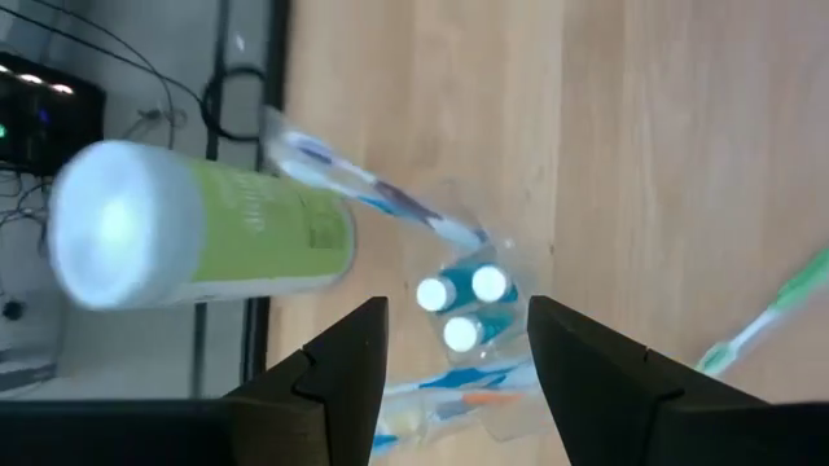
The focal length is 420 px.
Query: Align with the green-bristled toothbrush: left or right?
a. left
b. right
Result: b. right
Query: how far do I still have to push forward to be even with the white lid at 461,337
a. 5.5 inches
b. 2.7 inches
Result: a. 5.5 inches
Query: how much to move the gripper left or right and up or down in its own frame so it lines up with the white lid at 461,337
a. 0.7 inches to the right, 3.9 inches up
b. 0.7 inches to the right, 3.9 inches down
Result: b. 0.7 inches to the right, 3.9 inches down
